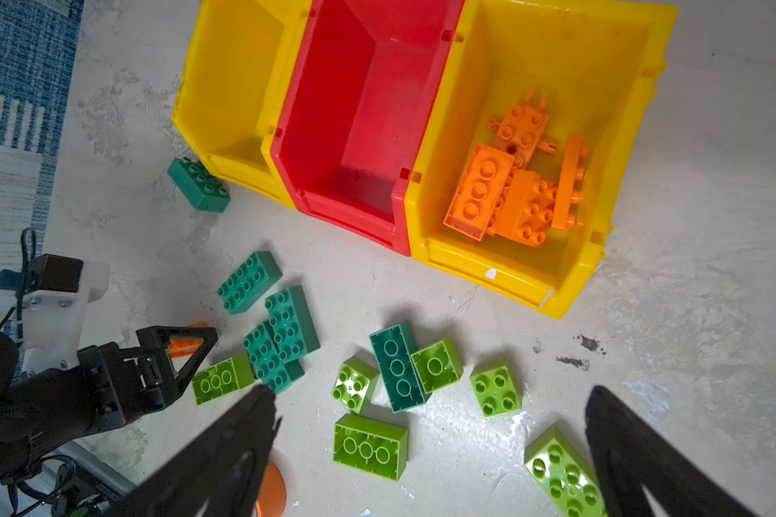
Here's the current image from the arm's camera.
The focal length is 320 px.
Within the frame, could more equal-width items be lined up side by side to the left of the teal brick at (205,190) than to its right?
no
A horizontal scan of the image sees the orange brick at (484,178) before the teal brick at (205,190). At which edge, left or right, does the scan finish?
left
